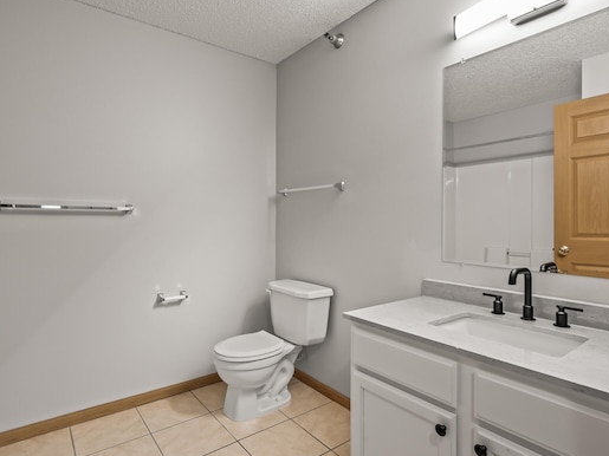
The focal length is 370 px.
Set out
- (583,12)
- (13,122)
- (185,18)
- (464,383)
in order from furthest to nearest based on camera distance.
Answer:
(185,18)
(13,122)
(583,12)
(464,383)

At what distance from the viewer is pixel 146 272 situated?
91.4 inches

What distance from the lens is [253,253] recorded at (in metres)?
2.82

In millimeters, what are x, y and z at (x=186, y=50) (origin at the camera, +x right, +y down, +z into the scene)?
(-809, -1213, 2474)

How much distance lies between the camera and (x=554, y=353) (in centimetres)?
130

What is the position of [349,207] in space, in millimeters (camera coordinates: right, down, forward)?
(276, -128, 2287)

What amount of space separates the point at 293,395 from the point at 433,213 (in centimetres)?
152

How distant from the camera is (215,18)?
7.41 ft

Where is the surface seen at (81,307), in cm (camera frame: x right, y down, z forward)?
(-131, 47, 210)

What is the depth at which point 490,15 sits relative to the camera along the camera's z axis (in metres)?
1.59

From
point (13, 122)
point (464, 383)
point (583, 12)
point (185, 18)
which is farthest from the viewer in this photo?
point (185, 18)

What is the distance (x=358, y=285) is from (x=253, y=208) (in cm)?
105

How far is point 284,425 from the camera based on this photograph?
82.6 inches

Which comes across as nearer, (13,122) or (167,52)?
(13,122)

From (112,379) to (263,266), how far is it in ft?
4.09

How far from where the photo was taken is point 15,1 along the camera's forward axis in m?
1.89

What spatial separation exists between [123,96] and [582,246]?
2463mm

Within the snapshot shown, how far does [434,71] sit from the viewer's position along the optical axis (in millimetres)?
1839

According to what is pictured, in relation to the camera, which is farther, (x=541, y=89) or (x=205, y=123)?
(x=205, y=123)

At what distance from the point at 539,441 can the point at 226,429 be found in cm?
162

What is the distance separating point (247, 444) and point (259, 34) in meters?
2.50

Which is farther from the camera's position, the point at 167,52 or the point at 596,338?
the point at 167,52

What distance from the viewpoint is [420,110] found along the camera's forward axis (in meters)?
1.90
